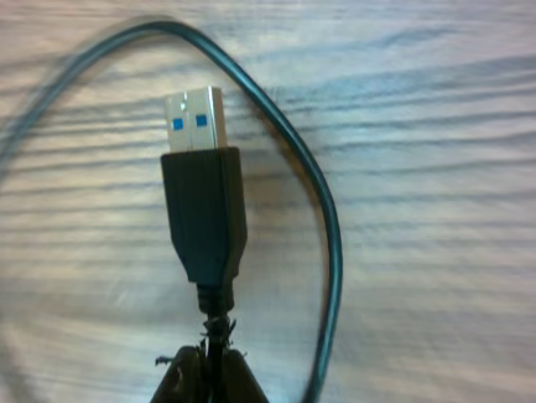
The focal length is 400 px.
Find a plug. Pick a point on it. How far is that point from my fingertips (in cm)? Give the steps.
Where the fingertips would meet: pixel (218, 369), depth ≈ 9.5 cm
Plug: pixel (202, 168), depth ≈ 9.7 cm
Ahead = object depth − fingertip depth = 9.7 − 9.5 = 0.2 cm
Right of the fingertips ≈ -0.4 cm
Down from the fingertips ≈ -4.8 cm
Straight-line distance = √(ahead² + right² + down²) = √(0.2² + (-0.4)² + (-4.8)²) = 4.8 cm
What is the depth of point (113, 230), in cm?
16.0
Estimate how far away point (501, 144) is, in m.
0.138
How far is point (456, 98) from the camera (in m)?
0.138
